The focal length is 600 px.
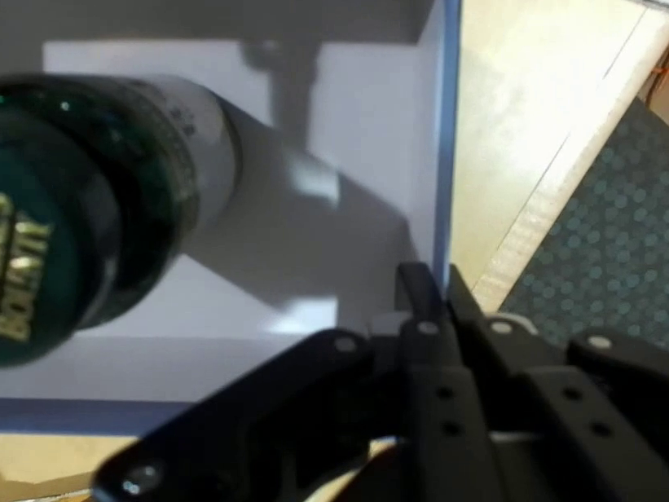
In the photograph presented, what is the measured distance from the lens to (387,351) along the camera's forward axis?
0.421 ft

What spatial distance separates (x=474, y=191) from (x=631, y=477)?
0.276m

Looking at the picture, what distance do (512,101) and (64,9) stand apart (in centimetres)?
23.6

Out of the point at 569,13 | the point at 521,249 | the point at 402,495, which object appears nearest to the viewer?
the point at 402,495

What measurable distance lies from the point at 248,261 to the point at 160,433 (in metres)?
0.099

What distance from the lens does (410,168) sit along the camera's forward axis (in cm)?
18.0

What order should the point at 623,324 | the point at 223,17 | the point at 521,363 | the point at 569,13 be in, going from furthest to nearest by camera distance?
the point at 623,324, the point at 569,13, the point at 223,17, the point at 521,363

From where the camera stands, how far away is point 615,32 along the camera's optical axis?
0.314 meters

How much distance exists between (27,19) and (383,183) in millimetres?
112

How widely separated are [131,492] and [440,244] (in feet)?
0.306

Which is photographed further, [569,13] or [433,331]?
[569,13]

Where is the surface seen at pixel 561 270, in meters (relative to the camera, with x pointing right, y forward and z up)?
(0.253, 0.672, -0.022)

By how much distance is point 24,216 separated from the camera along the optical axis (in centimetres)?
8.7

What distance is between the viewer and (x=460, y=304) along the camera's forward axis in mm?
144

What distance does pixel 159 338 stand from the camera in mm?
198

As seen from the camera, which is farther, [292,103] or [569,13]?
[569,13]

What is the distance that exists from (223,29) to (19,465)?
0.374 meters

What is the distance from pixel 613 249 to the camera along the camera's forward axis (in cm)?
66.5

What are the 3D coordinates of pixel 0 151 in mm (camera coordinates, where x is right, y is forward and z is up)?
(-48, 85, 14)

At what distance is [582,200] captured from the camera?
0.645m

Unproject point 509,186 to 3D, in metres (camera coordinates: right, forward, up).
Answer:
(0.100, 0.342, 0.037)

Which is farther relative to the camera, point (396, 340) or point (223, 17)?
point (223, 17)

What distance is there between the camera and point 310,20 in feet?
0.552
